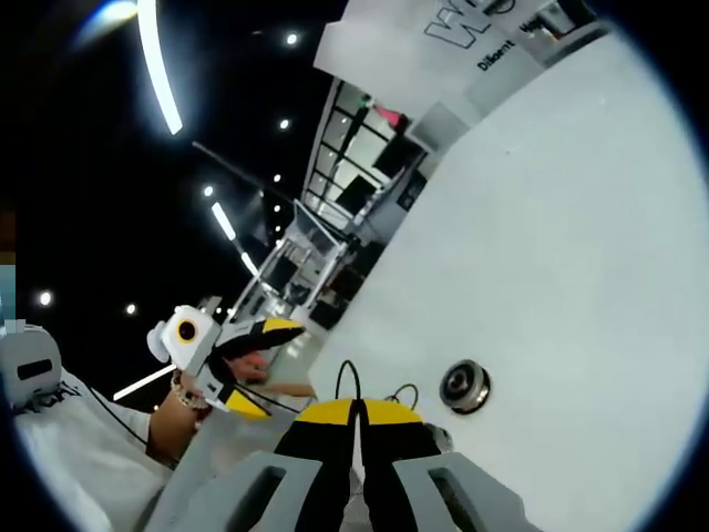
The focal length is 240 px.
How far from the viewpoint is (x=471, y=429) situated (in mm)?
139

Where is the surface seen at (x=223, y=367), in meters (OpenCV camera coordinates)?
(-0.172, 0.109, 0.251)

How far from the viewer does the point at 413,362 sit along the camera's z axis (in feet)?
0.87

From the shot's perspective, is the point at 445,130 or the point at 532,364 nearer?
the point at 532,364

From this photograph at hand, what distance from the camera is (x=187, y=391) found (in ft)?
0.79

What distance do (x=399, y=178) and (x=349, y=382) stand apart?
2222mm

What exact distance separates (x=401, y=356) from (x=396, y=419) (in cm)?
22.7

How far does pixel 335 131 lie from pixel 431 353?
416.5cm

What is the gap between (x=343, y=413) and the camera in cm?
8.0

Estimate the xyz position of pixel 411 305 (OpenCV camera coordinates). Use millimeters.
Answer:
(87, 36, 366)

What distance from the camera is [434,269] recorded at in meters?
0.37

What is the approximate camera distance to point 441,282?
0.33 metres

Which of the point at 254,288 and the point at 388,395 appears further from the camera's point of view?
the point at 254,288

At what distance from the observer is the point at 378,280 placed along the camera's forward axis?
0.61 metres

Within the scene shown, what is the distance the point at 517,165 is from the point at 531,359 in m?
0.34

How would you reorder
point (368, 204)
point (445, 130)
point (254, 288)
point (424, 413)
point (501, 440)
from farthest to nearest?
point (254, 288)
point (368, 204)
point (445, 130)
point (424, 413)
point (501, 440)

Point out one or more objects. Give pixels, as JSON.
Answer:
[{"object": "thin ring", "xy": [346, 382]}]

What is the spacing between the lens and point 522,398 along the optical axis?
0.12 m
